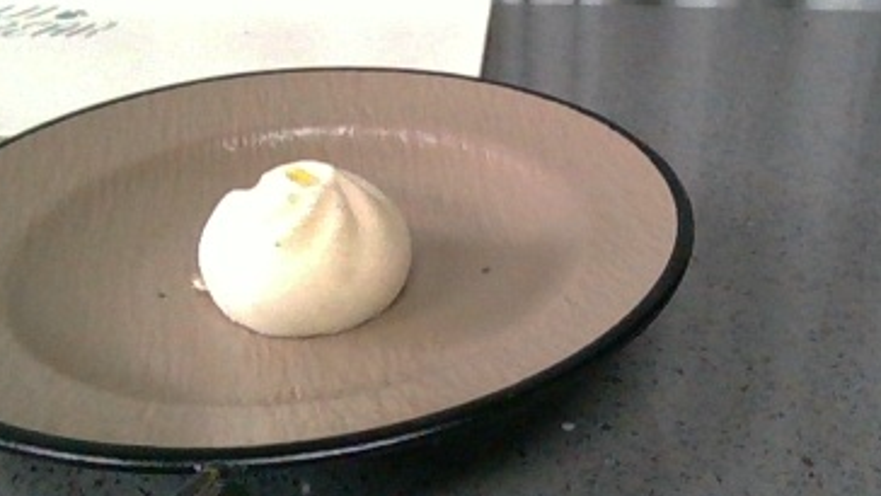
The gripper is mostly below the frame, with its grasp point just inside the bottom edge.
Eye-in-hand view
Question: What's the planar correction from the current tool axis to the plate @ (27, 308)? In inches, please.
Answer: The gripper should go 5.8 in to the left and 2.6 in down.

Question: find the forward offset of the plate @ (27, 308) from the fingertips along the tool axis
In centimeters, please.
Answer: Something like 14.3 cm.

